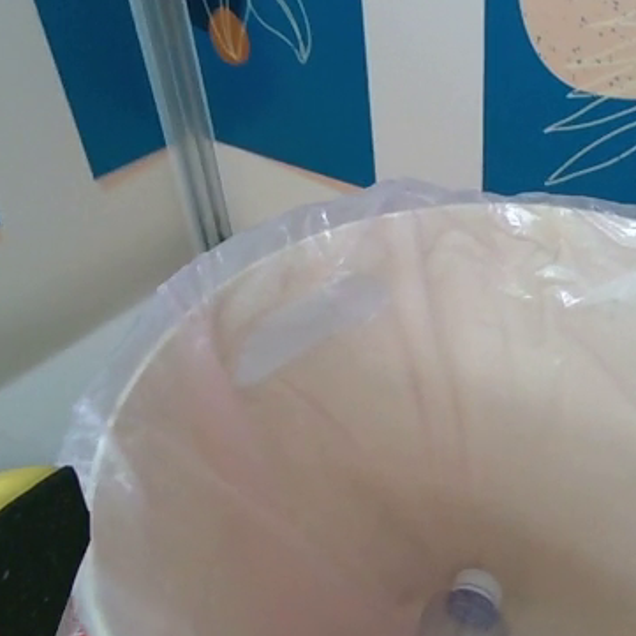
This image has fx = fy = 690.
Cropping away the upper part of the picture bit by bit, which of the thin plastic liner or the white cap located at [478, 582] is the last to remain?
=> The white cap.
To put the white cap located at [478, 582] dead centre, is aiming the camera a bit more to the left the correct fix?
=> No.
